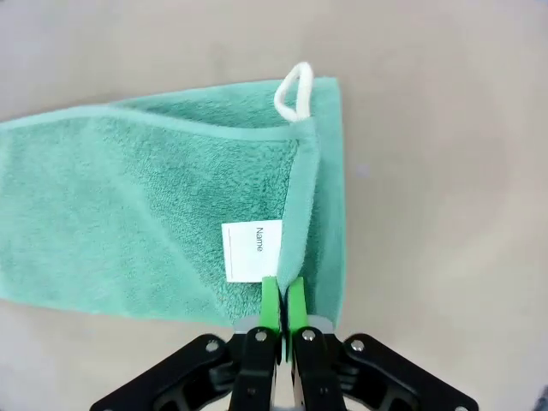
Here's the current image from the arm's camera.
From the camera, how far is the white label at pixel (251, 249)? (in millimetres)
The depth is 146 mm.
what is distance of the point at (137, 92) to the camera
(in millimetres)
199 mm, roughly.
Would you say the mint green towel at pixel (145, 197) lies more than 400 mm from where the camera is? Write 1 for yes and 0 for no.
0
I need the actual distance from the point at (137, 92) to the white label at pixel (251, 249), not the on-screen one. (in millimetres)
It comes to 147 mm.
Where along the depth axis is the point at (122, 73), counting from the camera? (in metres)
It's about 0.195 m away.
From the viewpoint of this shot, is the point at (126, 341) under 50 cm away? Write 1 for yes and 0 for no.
1
